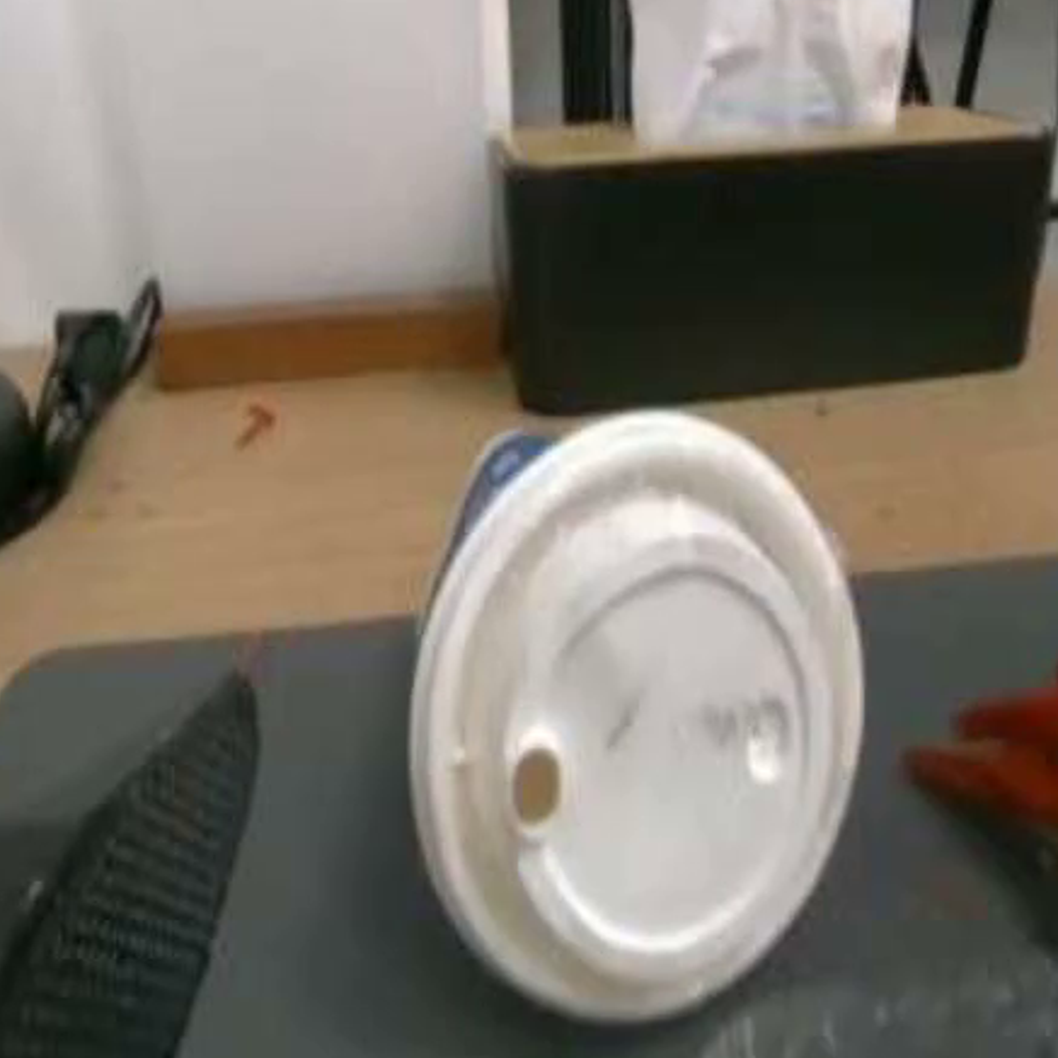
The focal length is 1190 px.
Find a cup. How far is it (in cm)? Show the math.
Pixel: (633, 708)
Endpoints: (407, 719), (863, 719)
Apparent size = 863 - 407 = 456 px
Actual size ≈ 8.7 cm
Depth = focal length * actual size / apparent size = 1190 * 8.7 / 456 = 22.7 cm
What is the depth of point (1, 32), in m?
0.52
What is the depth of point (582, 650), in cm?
20.7
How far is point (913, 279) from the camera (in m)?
0.50
